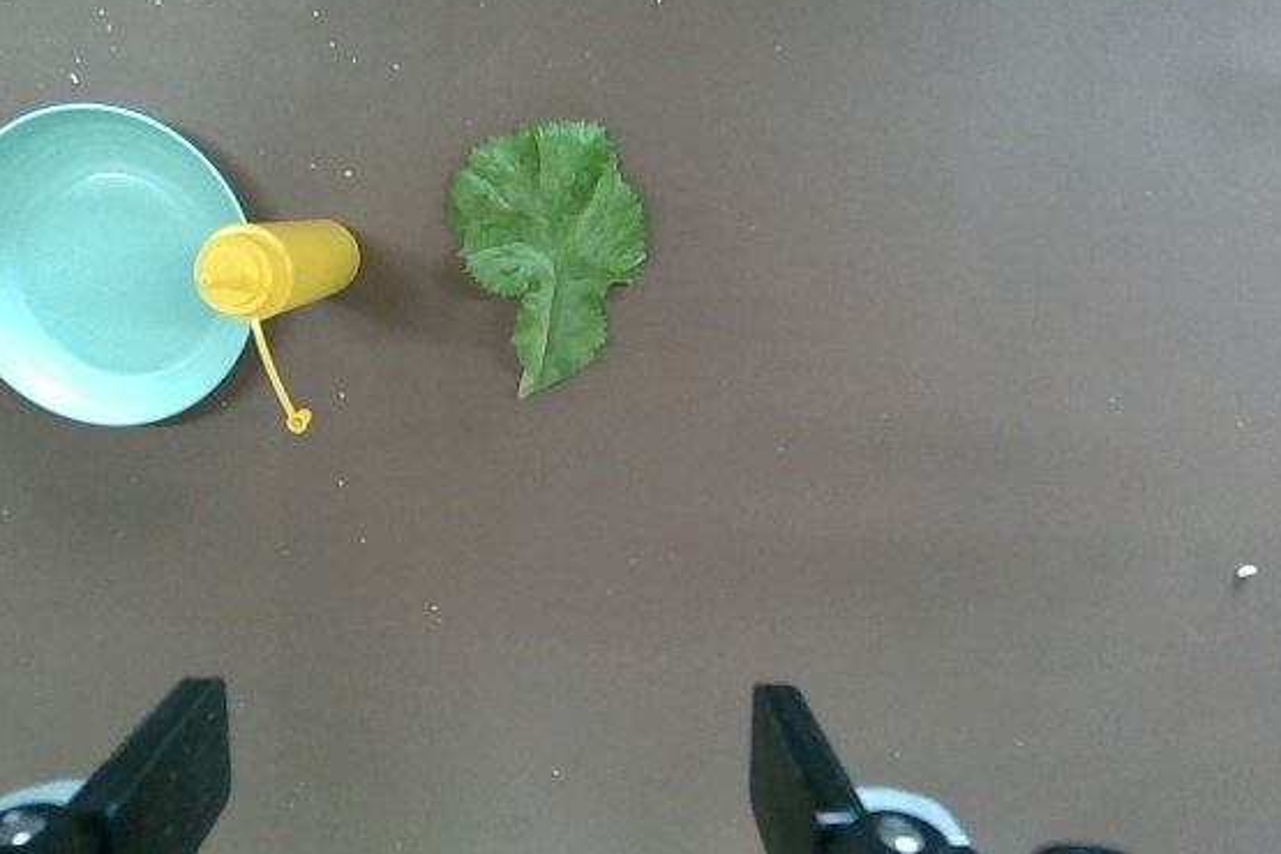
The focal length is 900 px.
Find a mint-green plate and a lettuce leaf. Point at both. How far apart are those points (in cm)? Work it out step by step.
Mint-green plate: pixel (81, 213), depth: about 56.2 cm
Lettuce leaf: pixel (543, 213), depth: about 54.8 cm
Difference across the image: about 29.2 cm
Depth difference = 56.2 - 54.8 = 1.4 cm
Straight-line distance = sqrt(difference across the image^2 + depth difference^2) = sqrt(29.2^2 + 1.4^2) = 29.2 cm
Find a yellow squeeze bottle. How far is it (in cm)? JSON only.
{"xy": [257, 271], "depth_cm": 41.8}
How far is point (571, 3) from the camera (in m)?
0.528
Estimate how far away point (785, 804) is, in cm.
12.6
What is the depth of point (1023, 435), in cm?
57.3
